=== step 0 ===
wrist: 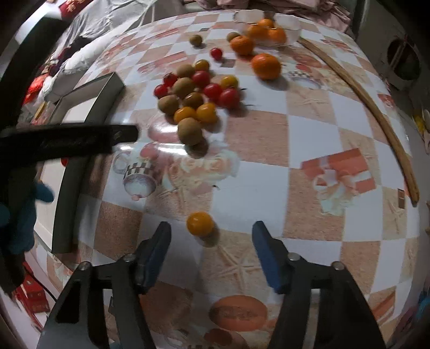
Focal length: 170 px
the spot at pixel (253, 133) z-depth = 6 inches
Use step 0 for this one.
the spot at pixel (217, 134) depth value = 6 inches
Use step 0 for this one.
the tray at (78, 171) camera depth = 7 inches
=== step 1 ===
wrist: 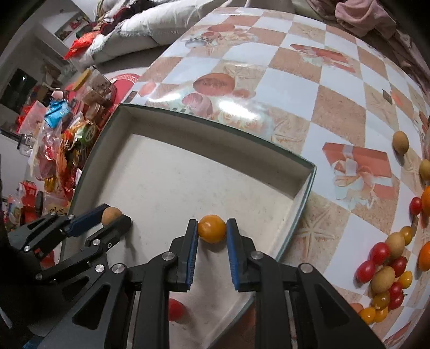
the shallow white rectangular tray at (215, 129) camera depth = 5 inches
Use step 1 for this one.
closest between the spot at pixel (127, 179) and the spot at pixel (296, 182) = the spot at pixel (296, 182)
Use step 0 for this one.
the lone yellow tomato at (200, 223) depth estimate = 5 inches
